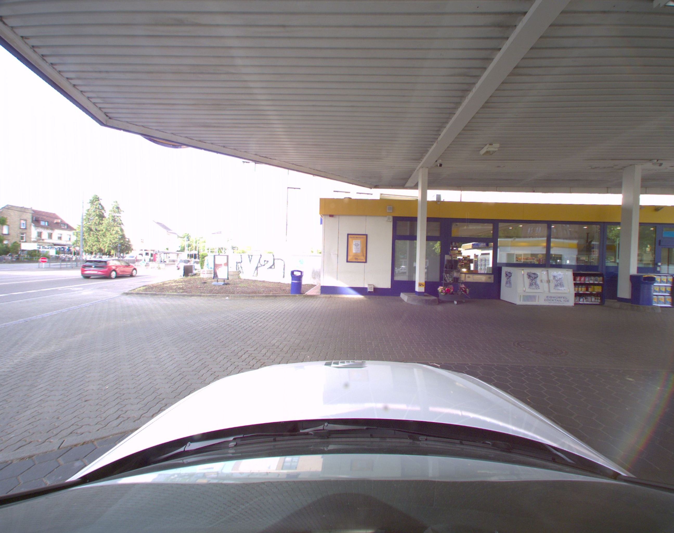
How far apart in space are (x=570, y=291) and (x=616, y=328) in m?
2.74

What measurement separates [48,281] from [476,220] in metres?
24.9

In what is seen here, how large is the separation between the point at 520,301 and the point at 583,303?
240cm

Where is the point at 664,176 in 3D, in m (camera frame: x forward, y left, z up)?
(9.15, -11.72, 3.16)

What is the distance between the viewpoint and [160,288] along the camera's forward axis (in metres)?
11.5

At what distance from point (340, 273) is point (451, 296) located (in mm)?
3867

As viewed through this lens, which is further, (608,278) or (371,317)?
(608,278)

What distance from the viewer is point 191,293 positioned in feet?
33.1

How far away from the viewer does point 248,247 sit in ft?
122

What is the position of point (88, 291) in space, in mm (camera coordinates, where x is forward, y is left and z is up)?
(12700, 12752, -1327)

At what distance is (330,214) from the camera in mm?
9294

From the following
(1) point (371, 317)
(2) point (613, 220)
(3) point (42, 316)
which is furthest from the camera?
(2) point (613, 220)

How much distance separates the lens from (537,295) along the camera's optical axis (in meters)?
8.25

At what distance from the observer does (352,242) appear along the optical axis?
30.7ft

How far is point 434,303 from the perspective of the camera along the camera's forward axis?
25.8 feet

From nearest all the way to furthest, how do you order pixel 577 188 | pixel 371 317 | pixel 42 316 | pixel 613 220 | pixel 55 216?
pixel 371 317, pixel 42 316, pixel 613 220, pixel 577 188, pixel 55 216

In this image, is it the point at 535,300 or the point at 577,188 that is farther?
the point at 577,188

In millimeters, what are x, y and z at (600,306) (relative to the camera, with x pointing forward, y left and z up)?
(8164, -8367, -1332)

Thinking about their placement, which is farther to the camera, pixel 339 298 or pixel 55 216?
pixel 55 216

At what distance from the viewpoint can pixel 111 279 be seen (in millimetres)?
18731

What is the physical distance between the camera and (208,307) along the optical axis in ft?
26.2

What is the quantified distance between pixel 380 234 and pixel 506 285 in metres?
4.74

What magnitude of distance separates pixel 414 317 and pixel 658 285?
9.18 meters
